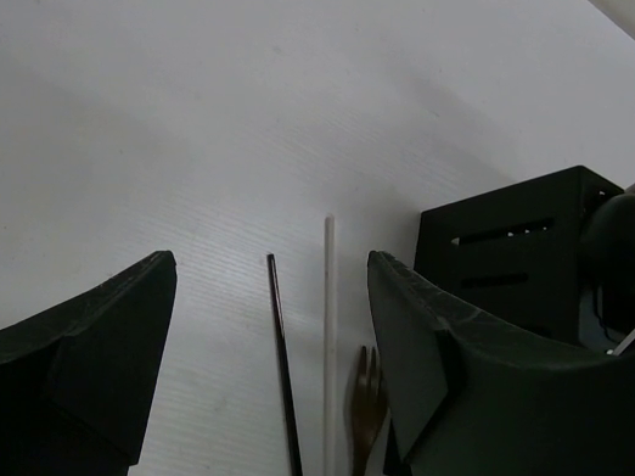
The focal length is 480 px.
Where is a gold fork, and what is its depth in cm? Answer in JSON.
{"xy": [369, 398], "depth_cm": 31.1}
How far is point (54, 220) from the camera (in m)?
0.251
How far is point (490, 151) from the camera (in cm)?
42.4
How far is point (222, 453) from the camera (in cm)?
26.5
